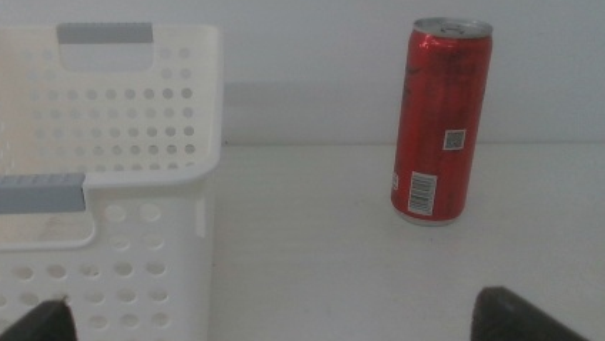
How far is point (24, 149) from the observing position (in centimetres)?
51.8

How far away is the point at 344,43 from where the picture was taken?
60.7 cm

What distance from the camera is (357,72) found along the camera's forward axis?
0.62 meters

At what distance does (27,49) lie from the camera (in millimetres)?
488

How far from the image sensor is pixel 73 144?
0.53 m

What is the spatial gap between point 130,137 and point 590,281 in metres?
0.36

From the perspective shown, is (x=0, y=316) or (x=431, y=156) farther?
(x=431, y=156)

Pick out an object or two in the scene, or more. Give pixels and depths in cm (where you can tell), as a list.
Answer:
- basket (27, 224)
- red can (440, 121): 45.0 cm

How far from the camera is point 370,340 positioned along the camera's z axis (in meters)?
0.39

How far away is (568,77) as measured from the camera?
0.64 meters

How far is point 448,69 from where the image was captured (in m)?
0.43

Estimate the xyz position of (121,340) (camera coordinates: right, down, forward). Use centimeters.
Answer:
(-8.9, 8.4, 31.2)

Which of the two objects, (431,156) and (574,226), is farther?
(574,226)

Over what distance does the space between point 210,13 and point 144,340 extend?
1.156 feet

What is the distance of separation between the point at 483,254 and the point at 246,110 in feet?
0.89

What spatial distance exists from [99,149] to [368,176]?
9.32 inches

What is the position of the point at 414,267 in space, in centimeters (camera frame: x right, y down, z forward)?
(7.9, 6.8, 46.0)
